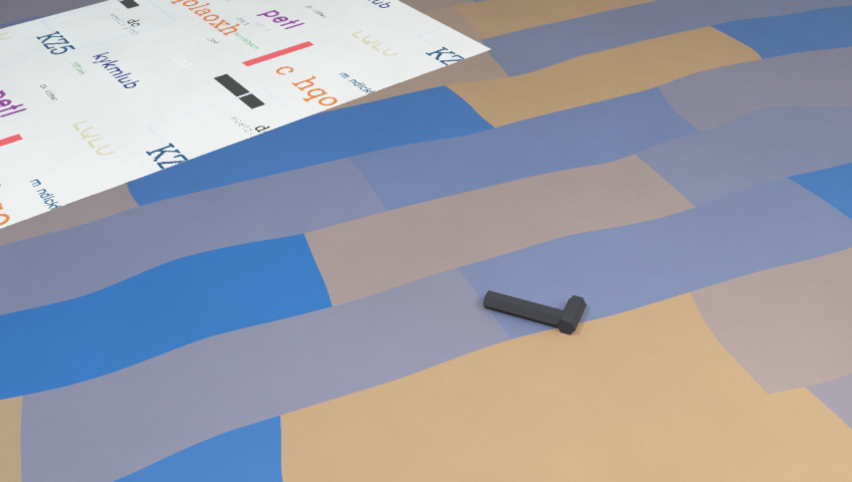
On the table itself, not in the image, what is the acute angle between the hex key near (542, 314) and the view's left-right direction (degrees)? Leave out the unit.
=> 24
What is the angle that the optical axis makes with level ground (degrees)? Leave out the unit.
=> 38
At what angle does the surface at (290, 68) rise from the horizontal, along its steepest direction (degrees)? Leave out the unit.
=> 0
